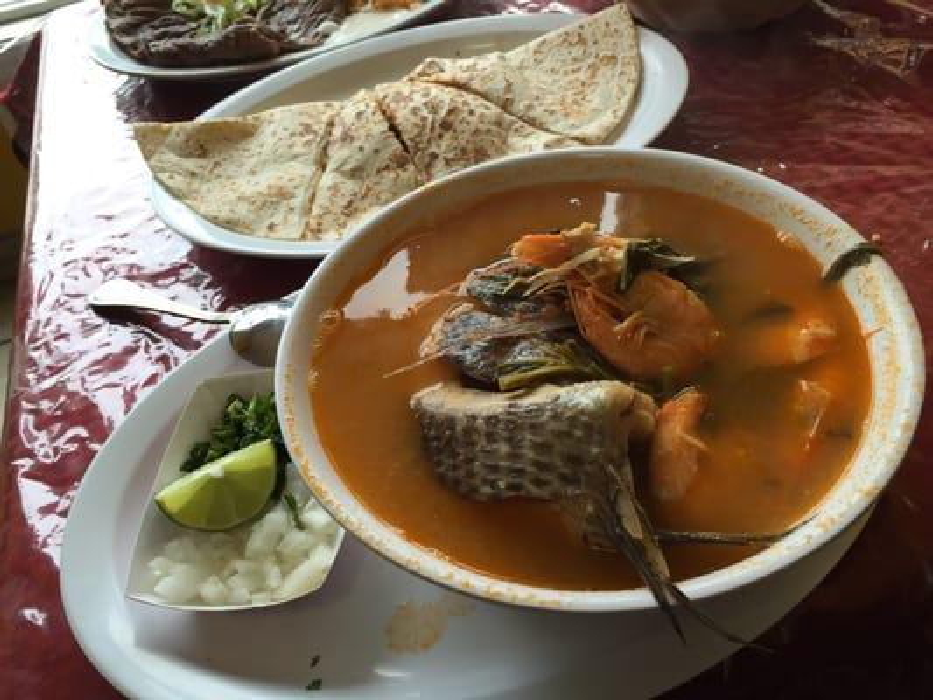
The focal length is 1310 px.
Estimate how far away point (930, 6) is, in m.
0.672
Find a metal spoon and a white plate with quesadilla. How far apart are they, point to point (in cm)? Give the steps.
Metal spoon: at (242, 322), depth ~ 52.1 cm
White plate with quesadilla: at (405, 121), depth ~ 66.4 cm
Gap across the image ~ 12.0 cm
Depth gap = 66.4 - 52.1 = 14.3 cm
Total distance = sqrt(gap across the image**2 + depth gap**2) = sqrt(12.0**2 + 14.3**2) = 18.7 cm
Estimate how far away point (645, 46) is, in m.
0.670
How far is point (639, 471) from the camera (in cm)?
42.7
